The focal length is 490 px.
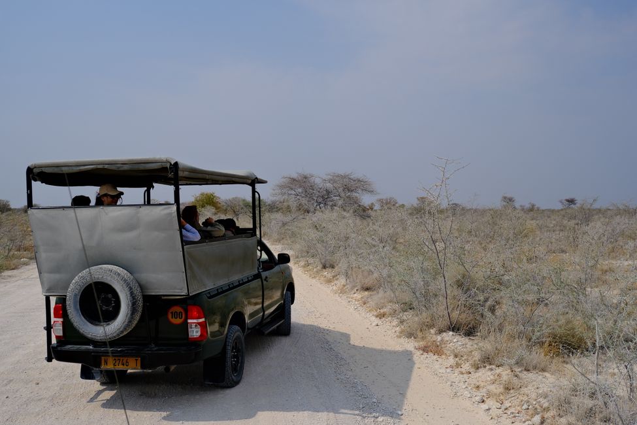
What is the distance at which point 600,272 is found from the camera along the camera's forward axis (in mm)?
7832

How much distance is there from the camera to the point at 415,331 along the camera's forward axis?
7.47m

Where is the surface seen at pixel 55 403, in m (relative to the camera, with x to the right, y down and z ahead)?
(-2.66, 1.93, 4.91)

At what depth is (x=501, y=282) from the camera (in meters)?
7.45

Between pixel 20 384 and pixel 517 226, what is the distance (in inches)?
453

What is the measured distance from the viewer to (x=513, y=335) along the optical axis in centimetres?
630

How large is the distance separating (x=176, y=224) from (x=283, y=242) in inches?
752

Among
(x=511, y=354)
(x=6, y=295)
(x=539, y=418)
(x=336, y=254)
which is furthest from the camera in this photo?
(x=336, y=254)

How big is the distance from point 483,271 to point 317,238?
28.8ft

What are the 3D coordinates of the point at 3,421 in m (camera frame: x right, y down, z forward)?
(-2.92, 1.93, 4.50)

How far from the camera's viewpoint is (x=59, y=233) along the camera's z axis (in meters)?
4.70

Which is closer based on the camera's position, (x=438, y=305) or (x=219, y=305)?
(x=219, y=305)

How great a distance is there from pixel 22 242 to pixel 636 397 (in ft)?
73.3

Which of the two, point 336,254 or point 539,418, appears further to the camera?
point 336,254

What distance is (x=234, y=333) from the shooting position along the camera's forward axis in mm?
5281

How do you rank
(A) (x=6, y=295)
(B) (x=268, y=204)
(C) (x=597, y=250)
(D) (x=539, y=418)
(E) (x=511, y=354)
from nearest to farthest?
(D) (x=539, y=418) < (E) (x=511, y=354) < (C) (x=597, y=250) < (A) (x=6, y=295) < (B) (x=268, y=204)

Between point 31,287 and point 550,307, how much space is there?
11927 mm

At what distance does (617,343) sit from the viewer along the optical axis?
469cm

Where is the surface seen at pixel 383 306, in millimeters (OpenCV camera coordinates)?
(1257, 1817, 9336)

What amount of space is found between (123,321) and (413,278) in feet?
16.4

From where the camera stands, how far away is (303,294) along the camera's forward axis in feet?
36.8

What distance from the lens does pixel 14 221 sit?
89.6ft

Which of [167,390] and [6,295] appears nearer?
[167,390]
